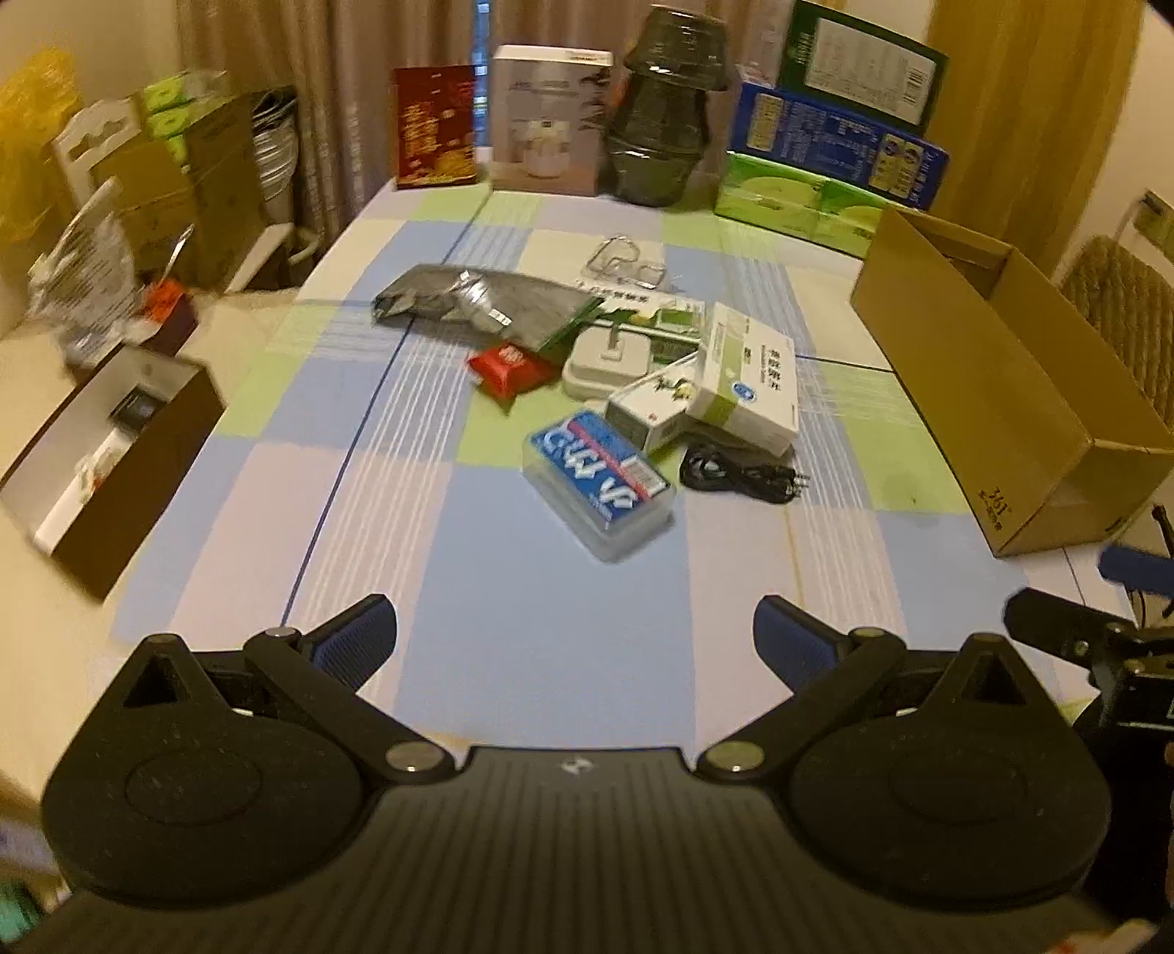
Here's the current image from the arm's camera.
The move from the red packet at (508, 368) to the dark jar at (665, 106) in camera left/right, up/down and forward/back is 15.0 cm to the right, 34.8 cm up and 15.0 cm forward.
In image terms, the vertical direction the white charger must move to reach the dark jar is up.
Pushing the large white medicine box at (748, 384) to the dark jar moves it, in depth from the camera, farther
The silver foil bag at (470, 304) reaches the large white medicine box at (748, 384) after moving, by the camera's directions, 19.1 cm to the right, 6.5 cm down and 4.2 cm back.
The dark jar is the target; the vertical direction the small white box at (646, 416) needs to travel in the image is up.
